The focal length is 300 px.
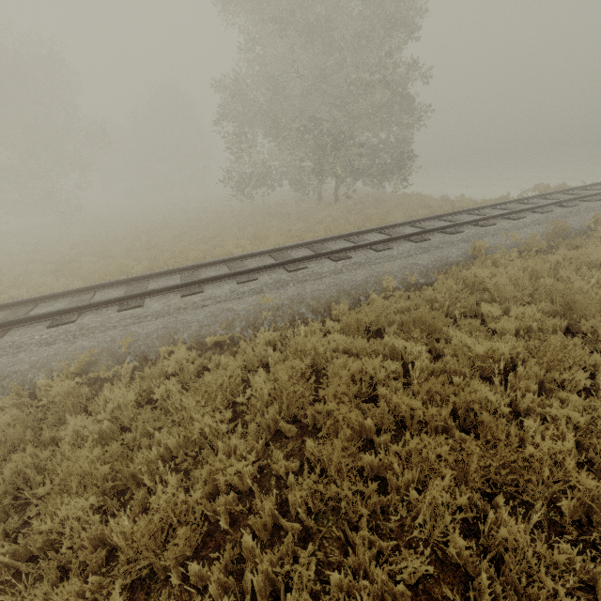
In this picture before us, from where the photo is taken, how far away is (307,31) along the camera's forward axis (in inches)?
526

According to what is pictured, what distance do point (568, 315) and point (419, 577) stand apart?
527 centimetres

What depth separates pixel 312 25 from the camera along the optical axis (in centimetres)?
1298

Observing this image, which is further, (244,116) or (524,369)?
(244,116)

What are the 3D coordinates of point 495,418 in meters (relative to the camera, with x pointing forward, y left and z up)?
(3.71, -2.41, -1.46)

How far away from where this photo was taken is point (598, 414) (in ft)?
12.1

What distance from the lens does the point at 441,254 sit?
8.54 m

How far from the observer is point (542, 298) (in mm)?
6223

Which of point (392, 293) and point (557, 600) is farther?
point (392, 293)

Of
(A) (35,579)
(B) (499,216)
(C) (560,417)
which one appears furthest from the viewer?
(B) (499,216)

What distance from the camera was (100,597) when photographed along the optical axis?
2635 millimetres

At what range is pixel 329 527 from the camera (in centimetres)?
301

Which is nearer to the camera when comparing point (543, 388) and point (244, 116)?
point (543, 388)

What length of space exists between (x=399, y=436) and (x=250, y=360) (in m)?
2.75

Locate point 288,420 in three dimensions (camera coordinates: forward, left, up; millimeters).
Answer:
(4332, 169, -1726)

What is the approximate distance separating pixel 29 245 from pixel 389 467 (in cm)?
2432

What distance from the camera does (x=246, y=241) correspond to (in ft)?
42.7

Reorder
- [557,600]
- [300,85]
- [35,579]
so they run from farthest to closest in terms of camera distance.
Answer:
[300,85], [35,579], [557,600]

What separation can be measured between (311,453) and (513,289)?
546 cm

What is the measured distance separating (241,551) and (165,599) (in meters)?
0.72

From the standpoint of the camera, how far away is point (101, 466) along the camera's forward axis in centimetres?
338

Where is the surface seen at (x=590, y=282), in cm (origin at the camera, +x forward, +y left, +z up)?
(648, -625, 39)
